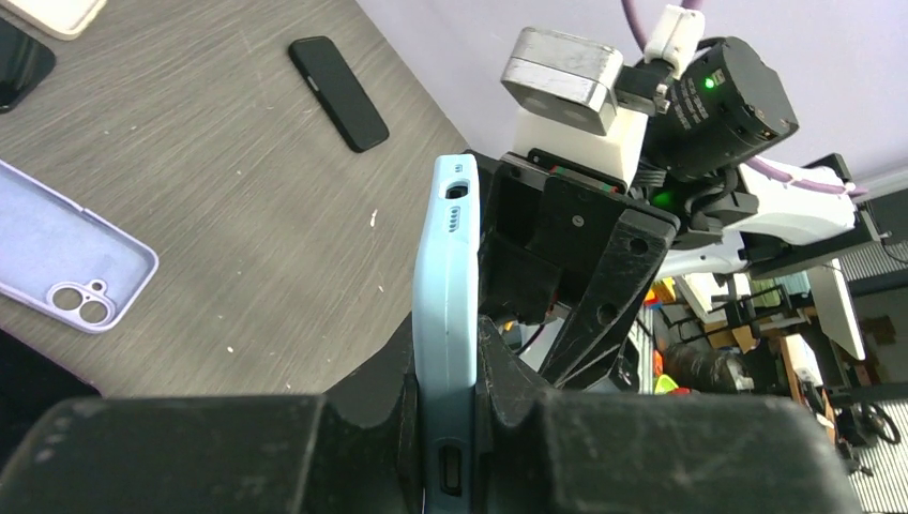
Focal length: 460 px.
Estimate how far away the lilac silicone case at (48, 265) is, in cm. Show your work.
Real size ~ 7.8 cm
Edge pixels: (27, 304), (82, 208)
Size in pixels = sqrt((82 - 27)**2 + (304 - 208)**2) = 111 px
Distance = focal length * real size / size in pixels = 460 * 7.8 / 111 = 32.3 cm
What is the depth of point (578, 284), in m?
0.241
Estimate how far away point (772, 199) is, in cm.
35.8
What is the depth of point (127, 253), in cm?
35.6
